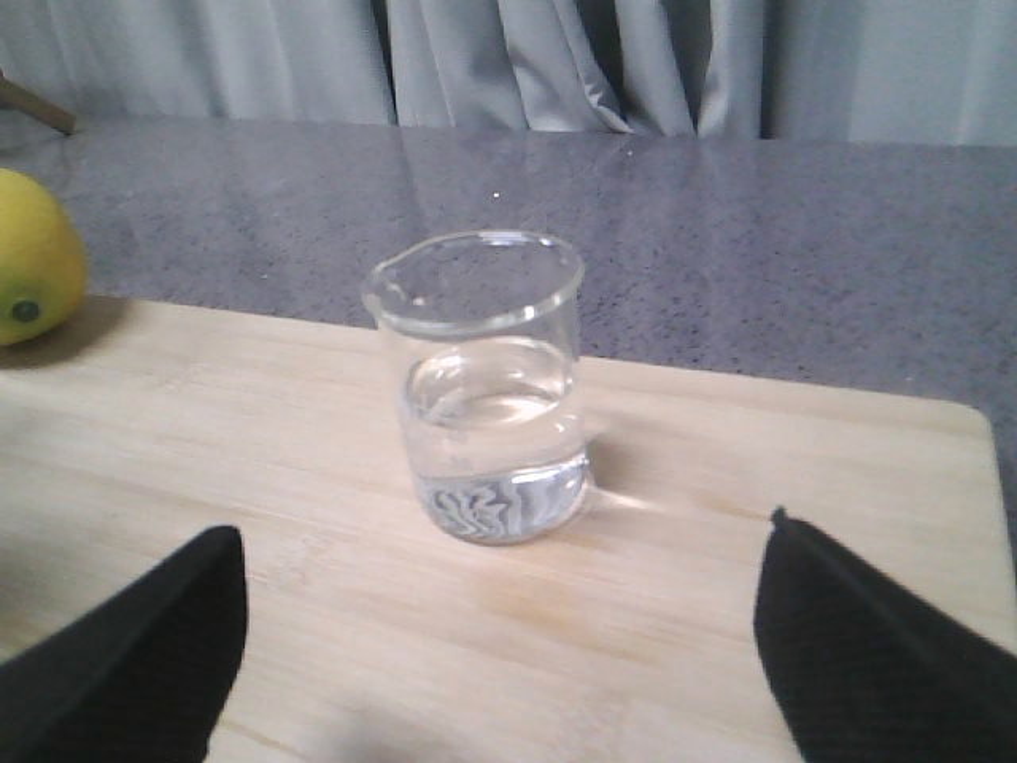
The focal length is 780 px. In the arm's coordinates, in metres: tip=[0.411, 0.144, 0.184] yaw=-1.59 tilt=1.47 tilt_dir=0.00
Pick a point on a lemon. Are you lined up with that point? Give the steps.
Lemon: at (40, 245)
Where the gripper would land, going straight down: (547, 758)
Gap right in the picture: about -0.167 m
Gap up in the picture: about 0.181 m
Picture right, in the arm's axes = (cos(yaw), sin(yaw)) = (cos(-1.59), sin(-1.59)) = (-0.019, -1.000)
Picture up, in the arm's axes = (-sin(yaw), cos(yaw)) = (1.000, -0.019)
Move = gap right * picture right + gap up * picture up = -0.167 * (-0.019, -1.000) + 0.181 * (1.000, -0.019) = (0.184, 0.164) m
Target = tip + move = (0.411, 0.144) + (0.184, 0.164) = (0.595, 0.308) m
Length of the move = sqrt(0.184^2 + 0.164^2) = 0.246 m
Lined up (within 0.02 m)? 0.246 >= 0.02, so no
